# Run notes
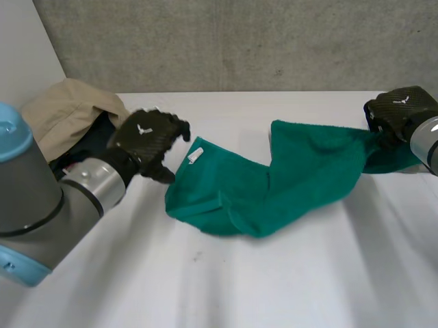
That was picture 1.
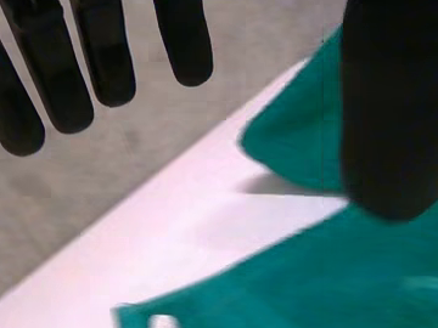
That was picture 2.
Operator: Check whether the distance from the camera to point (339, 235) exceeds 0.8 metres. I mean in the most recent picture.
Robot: No
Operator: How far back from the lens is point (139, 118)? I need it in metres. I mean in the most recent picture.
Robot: 0.771 metres
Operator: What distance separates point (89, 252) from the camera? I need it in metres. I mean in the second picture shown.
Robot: 0.610 metres
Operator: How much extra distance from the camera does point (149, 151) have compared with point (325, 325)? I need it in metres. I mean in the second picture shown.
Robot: 0.489 metres
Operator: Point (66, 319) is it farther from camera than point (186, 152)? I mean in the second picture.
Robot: No
